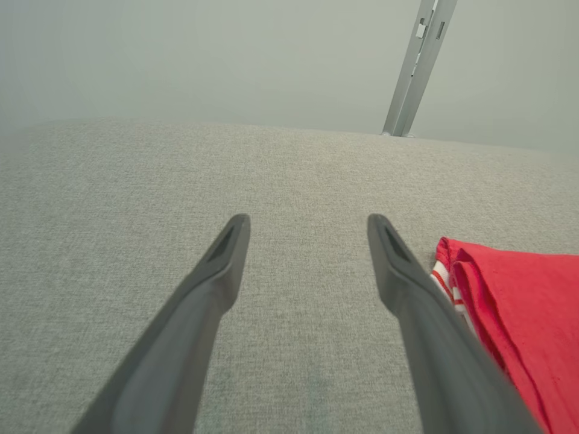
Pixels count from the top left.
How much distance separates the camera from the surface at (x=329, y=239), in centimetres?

22.9

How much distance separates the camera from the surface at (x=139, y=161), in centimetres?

29.3

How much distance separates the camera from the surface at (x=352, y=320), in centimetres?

18.1

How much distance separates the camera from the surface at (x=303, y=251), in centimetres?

21.7

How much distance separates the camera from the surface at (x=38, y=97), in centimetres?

63.3

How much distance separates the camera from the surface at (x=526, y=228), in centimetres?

26.2

